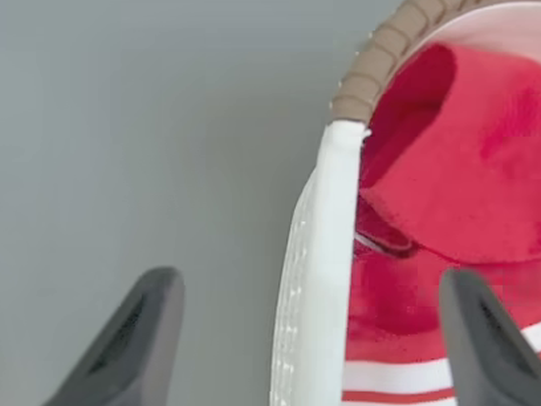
distance camera to the spot at (52, 169): 27.4 centimetres.
distance from camera to the spot at (215, 49): 29.8 centimetres.
deeper object, the spot at (436, 118) vs the spot at (94, 159): The spot at (94, 159).
line length the spot at (7, 186) to the spot at (464, 32): 18.8 centimetres.
point-to-point distance the spot at (215, 49)–the spot at (436, 118): 14.9 centimetres.
